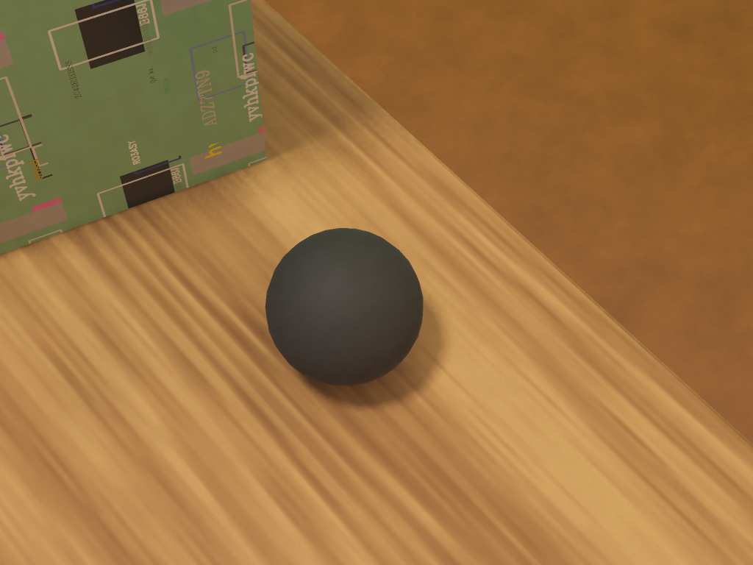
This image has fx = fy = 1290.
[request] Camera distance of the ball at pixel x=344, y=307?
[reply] Close to 0.337m.
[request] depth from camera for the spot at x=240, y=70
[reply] About 0.371m from the camera.
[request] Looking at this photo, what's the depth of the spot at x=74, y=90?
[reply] About 0.348m.
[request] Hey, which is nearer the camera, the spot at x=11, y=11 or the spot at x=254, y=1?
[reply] Closer: the spot at x=11, y=11
